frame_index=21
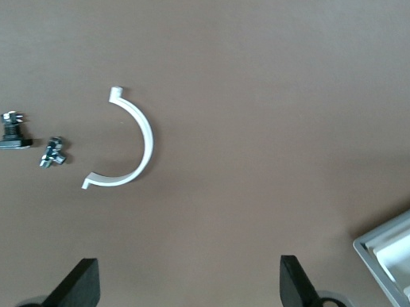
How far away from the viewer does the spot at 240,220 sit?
0.577 m.
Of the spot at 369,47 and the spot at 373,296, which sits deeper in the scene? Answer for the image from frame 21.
The spot at 373,296.
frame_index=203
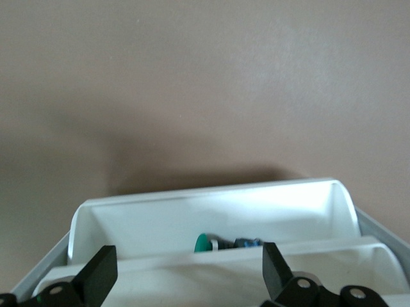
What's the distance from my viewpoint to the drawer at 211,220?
0.244 m.
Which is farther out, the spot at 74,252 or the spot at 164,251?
The spot at 164,251.
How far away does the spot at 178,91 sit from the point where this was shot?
0.300 m.
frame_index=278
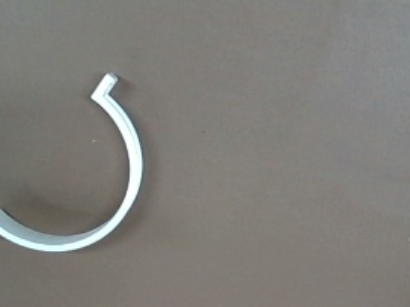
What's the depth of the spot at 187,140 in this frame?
0.532 m.
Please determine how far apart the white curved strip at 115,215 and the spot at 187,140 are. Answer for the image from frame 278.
0.097 m.
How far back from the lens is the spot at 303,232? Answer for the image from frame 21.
0.576 m.
